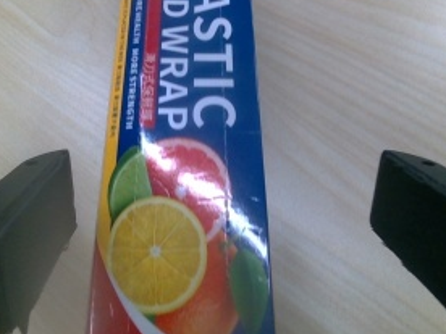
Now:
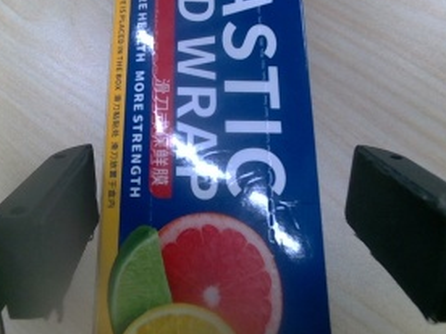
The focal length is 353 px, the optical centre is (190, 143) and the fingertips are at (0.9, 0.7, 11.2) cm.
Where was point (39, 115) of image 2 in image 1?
[63, 105]
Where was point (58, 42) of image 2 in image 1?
[80, 52]
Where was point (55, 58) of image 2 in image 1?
[77, 64]
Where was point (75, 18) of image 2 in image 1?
[93, 34]
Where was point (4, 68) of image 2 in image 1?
[37, 72]
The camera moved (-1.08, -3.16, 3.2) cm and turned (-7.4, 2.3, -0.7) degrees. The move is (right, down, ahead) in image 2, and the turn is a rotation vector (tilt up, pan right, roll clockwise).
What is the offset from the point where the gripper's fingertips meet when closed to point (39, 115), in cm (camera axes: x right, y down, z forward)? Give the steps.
Same point in image 1: (63, 105)
Lens distortion: small
Corrected for the turn = (63, 105) rotated by (7.4, -2.3, 0.7) degrees = (44, 55)
Parallax in y = 55 - 115 = -60 px
Pixels from centre = 55 - 143 = -88 px
Depth = (focal length · move down - pixels from centre · move ahead) / parallax = (353 · (-3.16) - (-88) · 3.2) / (-60) = (-1115.48 - (-281.6)) / (-60) = -833.88 / (-60) = 13.9 cm
Right of the camera = (x - centre x) · depth / focal length = (39 - 190) · 13.9 / 353 = -5.9 cm
Down from the camera = (y - centre y) · depth / focal length = (115 - 143) · 13.9 / 353 = -1.1 cm
From the fingertips = (right, down, depth) - fingertips = (-5.9, -1.1, 13.9) - (0.9, 0.7, 11.2) = (-6.8, -1.8, 2.7) cm
Between the fingers? no
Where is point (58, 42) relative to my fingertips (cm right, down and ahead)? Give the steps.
Same point in image 1: (80, 52)
Lens distortion: small
Corrected for the turn = (80, 52) rotated by (7.4, -2.3, 0.7) degrees = (60, -2)
Parallax in y = -2 - 42 = -44 px
Pixels from centre = -2 - 143 = -145 px
Depth = (focal length · move down - pixels from centre · move ahead) / parallax = (353 · (-3.16) - (-145) · 3.2) / (-44) = (-1115.48 - (-464)) / (-44) = -651.48 / (-44) = 14.8 cm
Right of the camera = (x - centre x) · depth / focal length = (58 - 190) · 14.8 / 353 = -5.5 cm
Down from the camera = (y - centre y) · depth / focal length = (42 - 143) · 14.8 / 353 = -4.2 cm
From the fingertips = (right, down, depth) - fingertips = (-5.5, -4.2, 14.8) - (0.9, 0.7, 11.2) = (-6.4, -4.9, 3.6) cm
Between the fingers? no
